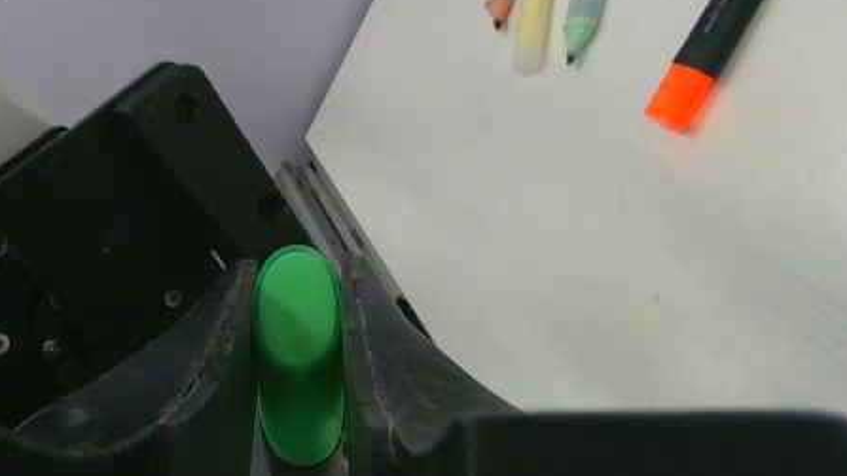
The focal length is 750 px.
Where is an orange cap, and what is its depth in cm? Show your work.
Location: (686, 88)
Endpoints: (664, 126), (694, 71)
Size in pixels = √((694 − 664)² + (126 − 71)²) = 63 px
Actual size ≈ 3.2 cm
Distance = focal length × actual size ÷ size in pixels = 750 × 3.2 ÷ 63 = 38.1 cm
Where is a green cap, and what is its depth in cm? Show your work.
Location: (298, 292)
Endpoints: (294, 247), (304, 465)
Size in pixels = √((304 − 294)² + (465 − 247)²) = 218 px
Actual size ≈ 4.0 cm
Distance = focal length × actual size ÷ size in pixels = 750 × 4.0 ÷ 218 = 13.8 cm
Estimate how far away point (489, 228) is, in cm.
52.1
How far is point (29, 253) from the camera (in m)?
0.18
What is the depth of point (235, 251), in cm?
18.6
